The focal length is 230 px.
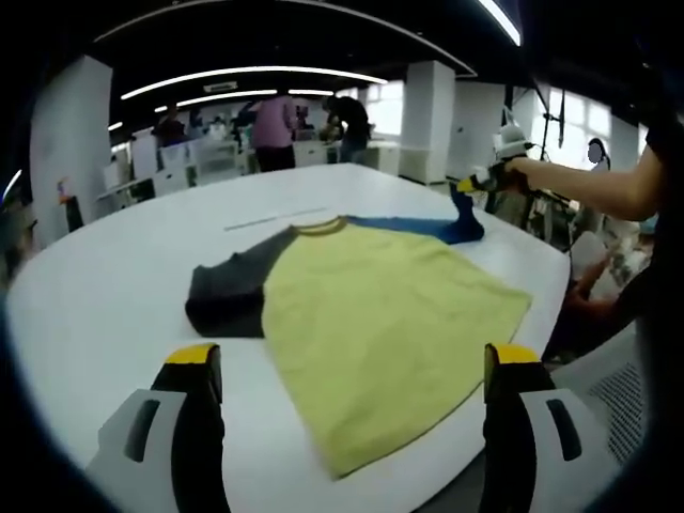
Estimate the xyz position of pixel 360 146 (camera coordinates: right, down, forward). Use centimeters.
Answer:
(10.1, -117.2, 234.6)

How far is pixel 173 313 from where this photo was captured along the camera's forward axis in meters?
0.245

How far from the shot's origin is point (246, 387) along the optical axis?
179mm

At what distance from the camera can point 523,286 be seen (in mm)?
327

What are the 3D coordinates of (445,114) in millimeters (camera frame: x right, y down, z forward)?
(1873, -2747, 3668)

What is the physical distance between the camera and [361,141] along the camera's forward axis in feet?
7.561

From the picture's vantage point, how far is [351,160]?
2.418 metres

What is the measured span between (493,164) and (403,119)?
4.653 meters

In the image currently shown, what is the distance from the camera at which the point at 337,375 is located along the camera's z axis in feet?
0.660

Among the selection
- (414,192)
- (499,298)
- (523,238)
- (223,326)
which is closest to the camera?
(223,326)

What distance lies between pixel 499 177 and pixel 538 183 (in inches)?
3.39

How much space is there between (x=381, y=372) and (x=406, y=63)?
5.399 meters

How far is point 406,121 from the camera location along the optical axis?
4.064 metres

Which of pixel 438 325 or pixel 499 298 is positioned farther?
pixel 499 298

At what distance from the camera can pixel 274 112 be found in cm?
174.7

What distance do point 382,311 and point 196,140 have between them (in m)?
2.354

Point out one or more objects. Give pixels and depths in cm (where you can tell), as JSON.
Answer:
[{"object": "dark grey sleeve", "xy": [230, 294], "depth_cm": 26.1}, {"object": "short-sleeved T-shirt", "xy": [385, 310], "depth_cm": 28.3}, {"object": "smooth white round-edged table", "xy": [97, 289]}]

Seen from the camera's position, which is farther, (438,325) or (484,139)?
(484,139)
